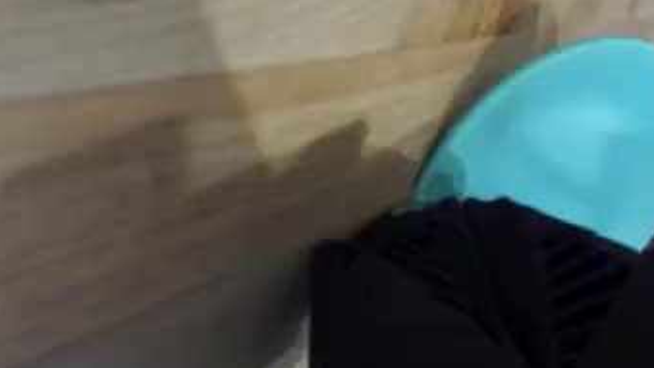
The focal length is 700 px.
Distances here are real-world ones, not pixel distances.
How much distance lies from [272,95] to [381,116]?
0.045m

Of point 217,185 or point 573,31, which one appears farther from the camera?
point 573,31

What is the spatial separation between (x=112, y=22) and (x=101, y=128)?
1.4 centimetres

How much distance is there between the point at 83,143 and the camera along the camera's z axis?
0.090 meters

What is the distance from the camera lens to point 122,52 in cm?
8.8

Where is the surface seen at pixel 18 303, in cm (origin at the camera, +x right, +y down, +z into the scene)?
(-4.1, 1.6, 9.3)

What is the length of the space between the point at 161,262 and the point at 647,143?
0.163m

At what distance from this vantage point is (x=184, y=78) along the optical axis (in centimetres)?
10.0

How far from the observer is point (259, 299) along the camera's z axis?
15.0 centimetres

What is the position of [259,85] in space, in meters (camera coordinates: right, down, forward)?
(-0.011, -0.016, 0.116)

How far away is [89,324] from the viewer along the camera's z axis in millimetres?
107

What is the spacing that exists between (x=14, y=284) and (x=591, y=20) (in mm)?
254

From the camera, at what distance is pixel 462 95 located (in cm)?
18.4

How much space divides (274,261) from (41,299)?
0.195 ft

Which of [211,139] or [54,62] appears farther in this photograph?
[211,139]

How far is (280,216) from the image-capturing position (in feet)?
0.467

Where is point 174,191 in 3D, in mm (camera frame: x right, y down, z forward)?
(-24, 1, 110)

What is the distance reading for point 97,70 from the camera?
8.6cm

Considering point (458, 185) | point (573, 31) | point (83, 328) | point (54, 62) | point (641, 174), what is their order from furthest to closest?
point (573, 31)
point (641, 174)
point (458, 185)
point (83, 328)
point (54, 62)

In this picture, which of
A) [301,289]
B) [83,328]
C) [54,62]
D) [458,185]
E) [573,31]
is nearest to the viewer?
[54,62]

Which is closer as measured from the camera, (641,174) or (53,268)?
(53,268)

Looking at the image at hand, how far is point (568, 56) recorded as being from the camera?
193 mm

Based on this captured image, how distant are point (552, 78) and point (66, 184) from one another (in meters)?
0.145
